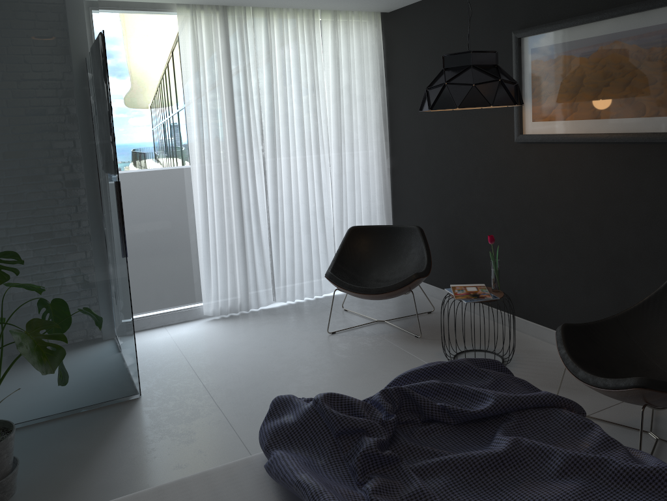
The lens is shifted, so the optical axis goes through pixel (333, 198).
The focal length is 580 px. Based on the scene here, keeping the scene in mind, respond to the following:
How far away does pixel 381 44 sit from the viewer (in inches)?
204

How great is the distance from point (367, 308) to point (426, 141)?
4.82ft

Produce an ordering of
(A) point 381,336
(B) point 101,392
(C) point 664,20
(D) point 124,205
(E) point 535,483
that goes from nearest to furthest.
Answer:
(E) point 535,483 < (C) point 664,20 < (B) point 101,392 < (A) point 381,336 < (D) point 124,205

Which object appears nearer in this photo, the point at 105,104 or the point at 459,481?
the point at 459,481

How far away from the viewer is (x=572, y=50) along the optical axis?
3415 mm

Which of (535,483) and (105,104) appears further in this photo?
(105,104)

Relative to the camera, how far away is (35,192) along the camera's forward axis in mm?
3040

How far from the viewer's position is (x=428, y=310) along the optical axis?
4.63 m

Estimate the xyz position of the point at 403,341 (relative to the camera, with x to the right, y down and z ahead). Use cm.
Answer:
(49, 99, 400)

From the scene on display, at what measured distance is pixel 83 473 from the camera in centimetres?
264

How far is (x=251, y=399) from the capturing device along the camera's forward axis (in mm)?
3271

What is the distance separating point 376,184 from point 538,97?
6.42ft

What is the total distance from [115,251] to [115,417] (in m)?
0.90

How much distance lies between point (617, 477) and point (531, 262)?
97.5 inches

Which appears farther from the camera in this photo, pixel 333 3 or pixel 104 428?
pixel 333 3

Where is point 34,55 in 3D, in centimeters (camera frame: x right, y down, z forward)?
(-155, -75, 298)

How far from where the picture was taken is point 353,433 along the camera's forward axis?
1.73m

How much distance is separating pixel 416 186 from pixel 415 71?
98 cm

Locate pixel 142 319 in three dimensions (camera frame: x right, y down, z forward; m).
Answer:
(-1.50, 0.95, 4.53)

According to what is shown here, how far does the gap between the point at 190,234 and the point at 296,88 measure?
1.50 m

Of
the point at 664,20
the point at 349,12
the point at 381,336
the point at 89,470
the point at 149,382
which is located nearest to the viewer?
the point at 89,470

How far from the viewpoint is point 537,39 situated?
364cm

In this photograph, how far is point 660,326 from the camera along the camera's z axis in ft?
9.35
